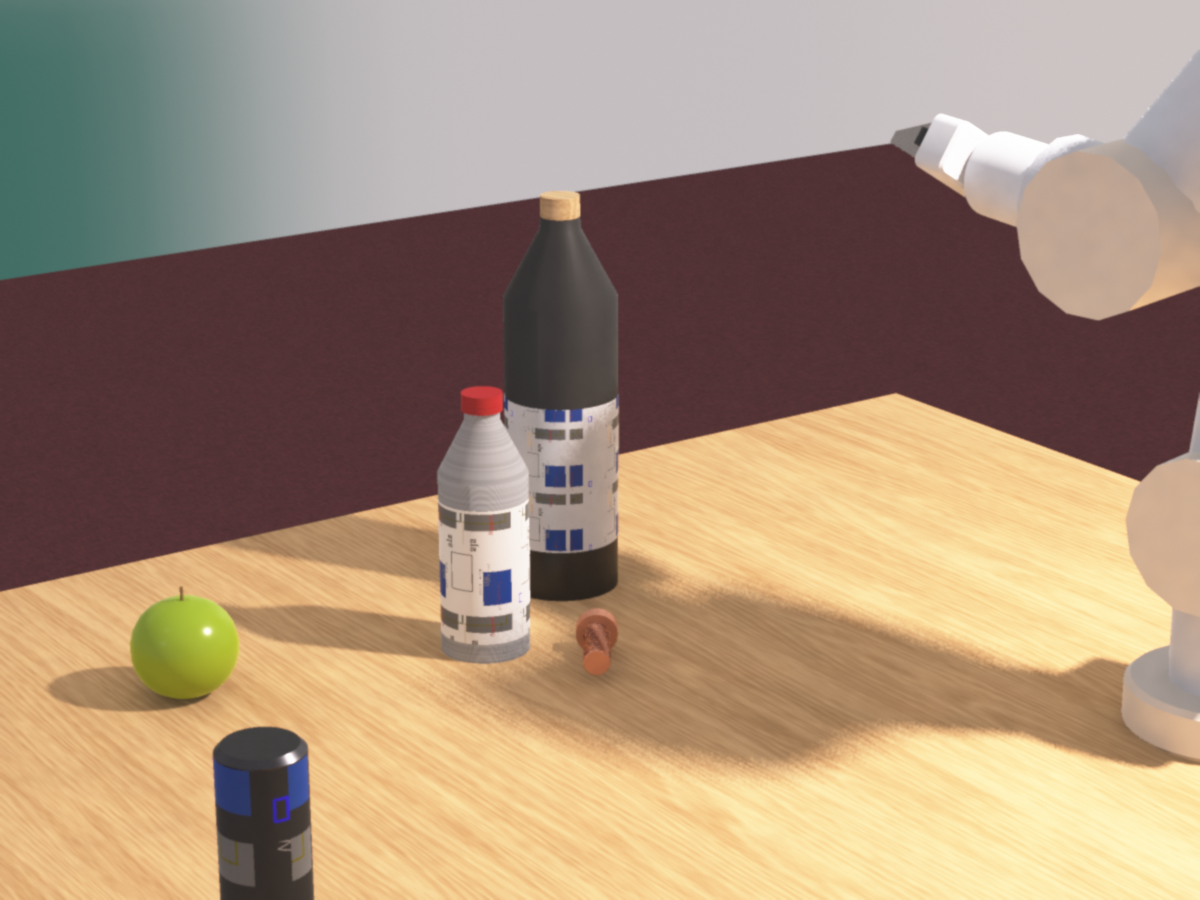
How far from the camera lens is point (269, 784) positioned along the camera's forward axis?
1446 millimetres

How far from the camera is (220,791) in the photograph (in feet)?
4.780

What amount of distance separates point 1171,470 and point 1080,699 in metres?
0.211

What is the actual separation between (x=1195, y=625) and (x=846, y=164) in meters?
5.861

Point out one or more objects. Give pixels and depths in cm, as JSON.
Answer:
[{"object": "bottle", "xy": [483, 537], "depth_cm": 188.6}]

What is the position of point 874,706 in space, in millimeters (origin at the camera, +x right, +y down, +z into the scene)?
(192, 180, 1842)

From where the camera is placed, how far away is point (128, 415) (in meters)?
5.269

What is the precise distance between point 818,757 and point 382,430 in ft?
11.374

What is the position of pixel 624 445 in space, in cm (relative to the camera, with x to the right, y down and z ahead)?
(4.7, -0.9, 507.9)

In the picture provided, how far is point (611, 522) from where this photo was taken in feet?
6.686

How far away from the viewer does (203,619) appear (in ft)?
6.006

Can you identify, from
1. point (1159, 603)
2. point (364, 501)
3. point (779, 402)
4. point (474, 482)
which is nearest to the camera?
point (474, 482)

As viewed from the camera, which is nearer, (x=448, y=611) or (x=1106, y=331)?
(x=448, y=611)

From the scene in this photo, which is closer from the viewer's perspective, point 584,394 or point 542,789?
point 542,789

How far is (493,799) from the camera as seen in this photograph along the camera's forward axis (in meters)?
1.702

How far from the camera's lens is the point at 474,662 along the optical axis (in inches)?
75.47

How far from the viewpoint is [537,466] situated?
200.3 cm

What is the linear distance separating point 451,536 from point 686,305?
4200mm
